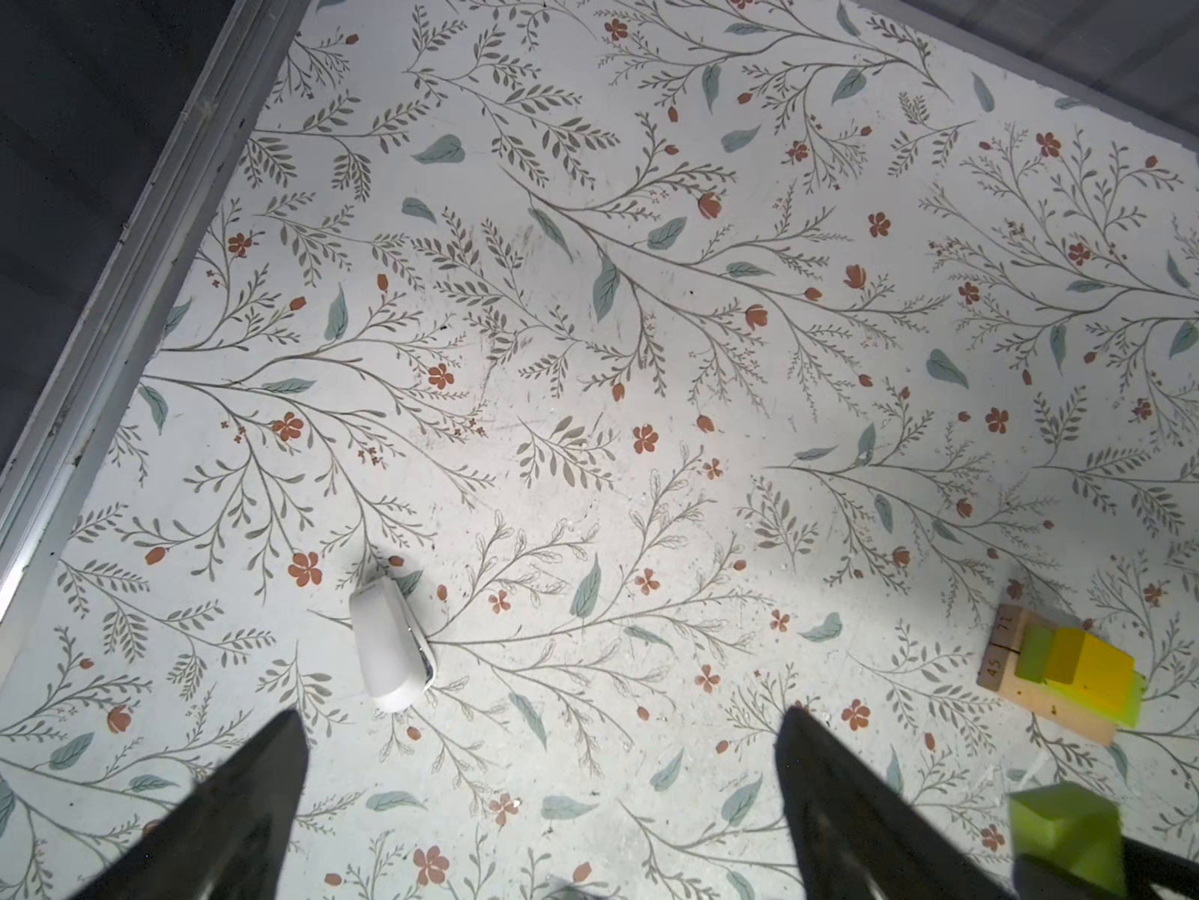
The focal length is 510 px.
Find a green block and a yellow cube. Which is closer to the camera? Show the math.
Green block: pixel (1061, 817), depth ≈ 17.8 cm
Yellow cube: pixel (1086, 667), depth ≈ 27.0 cm
Comparison: 17.8 < 27.0
Answer: green block
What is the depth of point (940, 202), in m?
0.346
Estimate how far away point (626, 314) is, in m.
0.317
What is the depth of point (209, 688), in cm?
27.2
